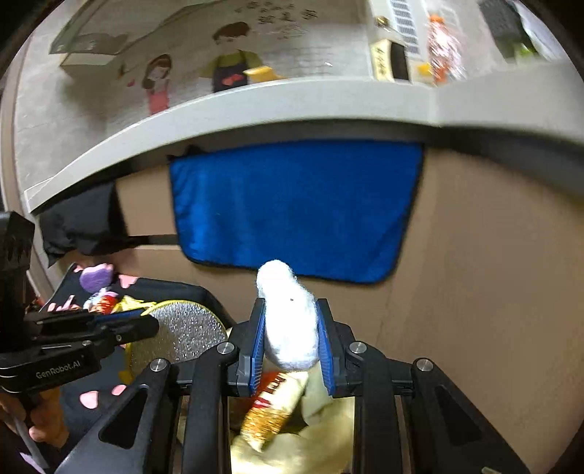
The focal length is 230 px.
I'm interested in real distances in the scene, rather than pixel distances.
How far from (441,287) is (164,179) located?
45.3 cm

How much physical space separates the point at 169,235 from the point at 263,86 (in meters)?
0.30

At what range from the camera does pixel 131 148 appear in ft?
0.89

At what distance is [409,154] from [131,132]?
41.6 centimetres

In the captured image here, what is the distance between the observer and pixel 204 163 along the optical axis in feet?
0.96

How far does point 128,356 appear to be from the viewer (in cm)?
16.4

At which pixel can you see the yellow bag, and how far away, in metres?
(328,438), 0.163 metres

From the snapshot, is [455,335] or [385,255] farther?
[385,255]

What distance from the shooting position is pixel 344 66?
1.976 feet

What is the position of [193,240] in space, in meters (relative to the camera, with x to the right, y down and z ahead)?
(-0.163, -0.011, 0.352)

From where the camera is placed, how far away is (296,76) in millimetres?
648

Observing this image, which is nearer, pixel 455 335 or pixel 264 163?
pixel 455 335

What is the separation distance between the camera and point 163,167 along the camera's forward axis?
0.31m

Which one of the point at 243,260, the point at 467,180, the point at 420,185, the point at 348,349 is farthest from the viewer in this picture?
the point at 243,260

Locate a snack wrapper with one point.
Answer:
(270, 412)

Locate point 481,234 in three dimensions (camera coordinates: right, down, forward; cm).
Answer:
(18.9, -1.2, 16.4)

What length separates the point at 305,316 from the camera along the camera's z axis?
0.350ft

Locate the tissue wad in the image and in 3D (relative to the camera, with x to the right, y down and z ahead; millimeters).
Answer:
(281, 280), at (-6, 20, 134)

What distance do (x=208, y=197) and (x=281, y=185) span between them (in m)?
0.11

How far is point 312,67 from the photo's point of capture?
0.62 meters
